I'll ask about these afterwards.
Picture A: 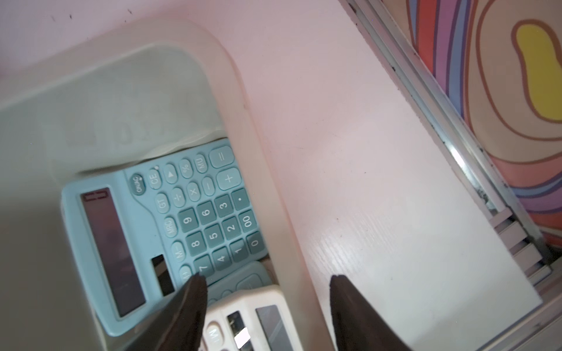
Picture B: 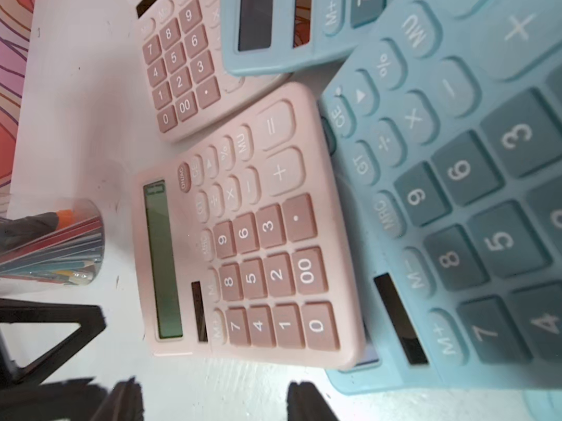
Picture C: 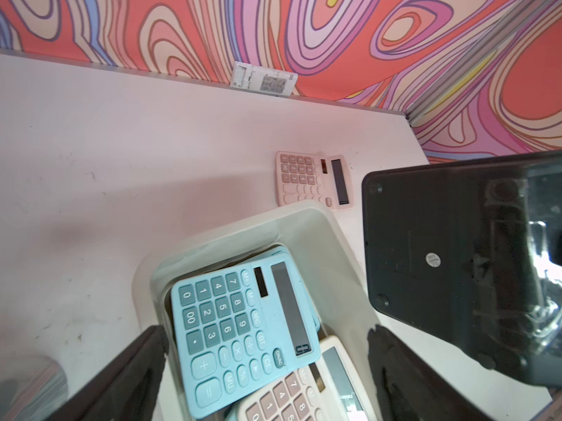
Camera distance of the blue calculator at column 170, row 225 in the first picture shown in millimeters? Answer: 172 mm.
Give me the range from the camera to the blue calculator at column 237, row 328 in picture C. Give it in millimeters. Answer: 236 mm.
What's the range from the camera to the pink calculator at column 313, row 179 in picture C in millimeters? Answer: 465 mm.
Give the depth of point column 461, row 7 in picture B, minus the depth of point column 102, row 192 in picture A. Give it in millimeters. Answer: -49 mm.
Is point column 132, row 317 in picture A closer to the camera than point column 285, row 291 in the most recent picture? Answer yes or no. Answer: Yes.
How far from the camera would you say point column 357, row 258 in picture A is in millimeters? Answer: 222 mm.
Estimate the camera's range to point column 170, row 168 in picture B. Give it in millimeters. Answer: 221 mm.
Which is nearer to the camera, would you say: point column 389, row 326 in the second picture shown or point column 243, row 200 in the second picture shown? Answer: Point column 389, row 326 in the second picture shown.
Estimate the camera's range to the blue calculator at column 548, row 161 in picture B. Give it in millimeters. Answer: 101 mm.
